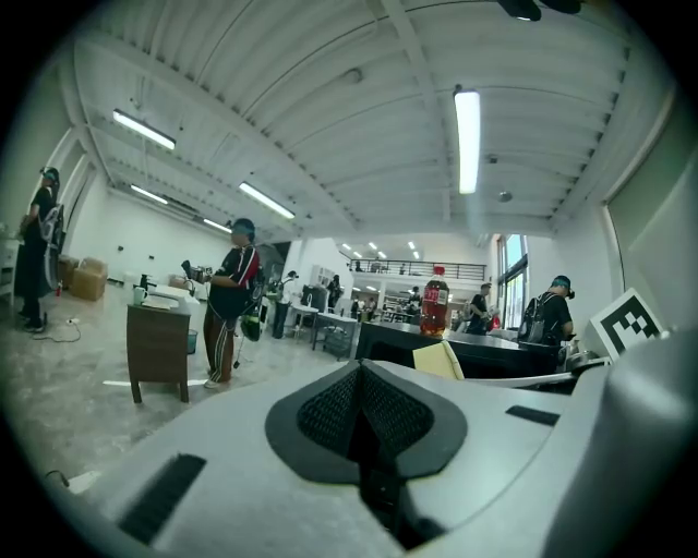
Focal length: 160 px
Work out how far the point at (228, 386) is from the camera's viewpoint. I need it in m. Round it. 1.2
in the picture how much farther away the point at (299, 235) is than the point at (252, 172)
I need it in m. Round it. 2.0
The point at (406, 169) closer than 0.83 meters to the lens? Nope
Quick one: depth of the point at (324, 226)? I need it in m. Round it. 3.9
